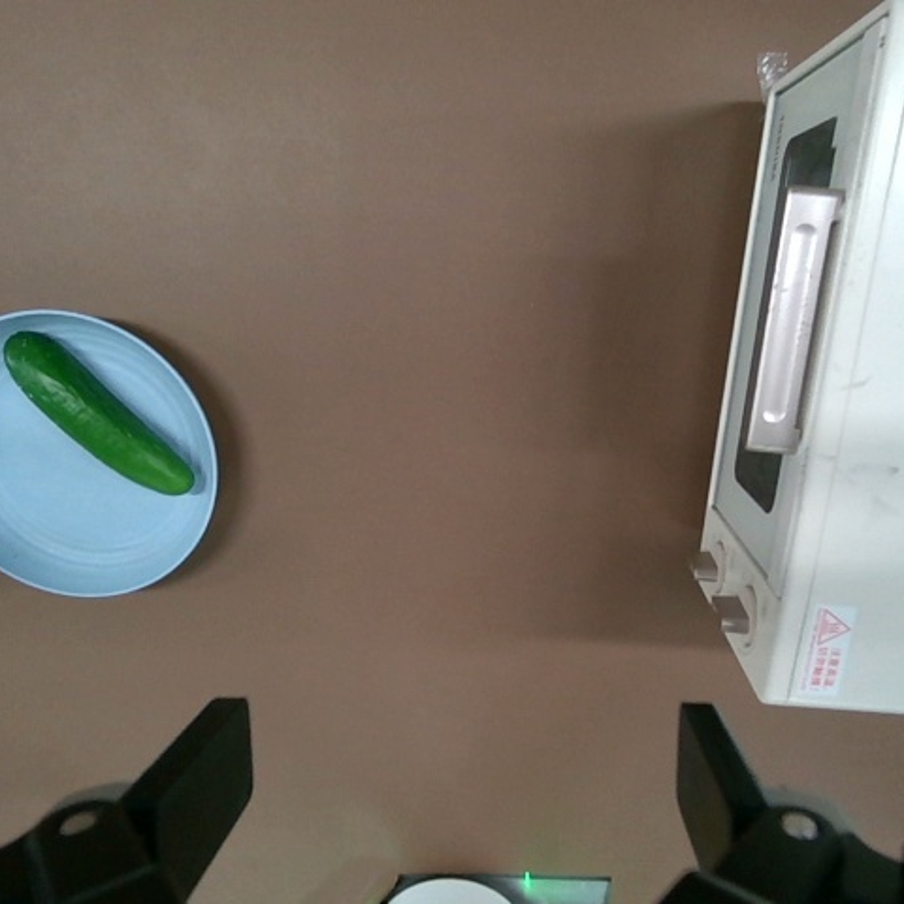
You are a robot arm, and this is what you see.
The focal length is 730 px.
the red warning triangle sticker ahead of fingertips along the gripper's axis = 0.228 m
the silver bar handle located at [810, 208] distance (gripper tips) = 0.301 m
the red warning triangle sticker offset from gripper (L/R) = Right 0.174 m
